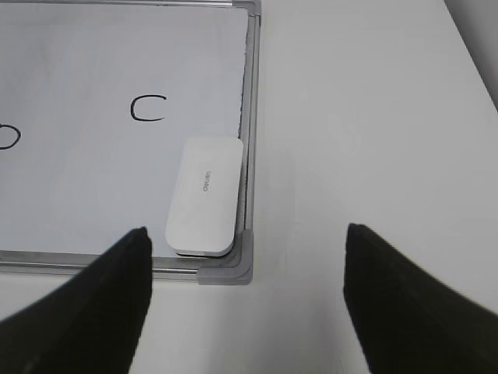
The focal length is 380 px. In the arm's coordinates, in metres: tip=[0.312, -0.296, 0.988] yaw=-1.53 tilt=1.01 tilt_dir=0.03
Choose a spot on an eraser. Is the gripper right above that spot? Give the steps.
Eraser: pixel (205, 195)
Where the gripper would land: (237, 357)
Offset right in the image ~ -0.030 m
Offset up in the image ~ 0.132 m
Image right, in the arm's axes = (cos(yaw), sin(yaw)) = (cos(-1.53), sin(-1.53)) = (0.041, -0.999)
Image up, in the arm's axes = (-sin(yaw), cos(yaw)) = (0.999, 0.041)
Move = offset right * image right + offset up * image up = -0.030 * (0.041, -0.999) + 0.132 * (0.999, 0.041) = (0.131, 0.035) m
New position = tip + move = (0.312, -0.296) + (0.131, 0.035) = (0.443, -0.261) m
Distance to move = sqrt(0.131**2 + 0.035**2) = 0.136 m
Lined up (within 0.02 m)? 0.136 >= 0.02, so no
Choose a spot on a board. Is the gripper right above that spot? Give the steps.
Board: pixel (78, 171)
Where the gripper would land: (237, 357)
Offset right in the image ~ -0.168 m
Offset up in the image ~ 0.182 m
Image right, in the arm's axes = (cos(yaw), sin(yaw)) = (cos(-1.53), sin(-1.53)) = (0.041, -0.999)
Image up, in the arm's axes = (-sin(yaw), cos(yaw)) = (0.999, 0.041)
Move = offset right * image right + offset up * image up = -0.168 * (0.041, -0.999) + 0.182 * (0.999, 0.041) = (0.175, 0.175) m
New position = tip + move = (0.312, -0.296) + (0.175, 0.175) = (0.487, -0.121) m
Distance to move = sqrt(0.175**2 + 0.175**2) = 0.247 m
Lined up (within 0.02 m)? 0.247 >= 0.02, so no
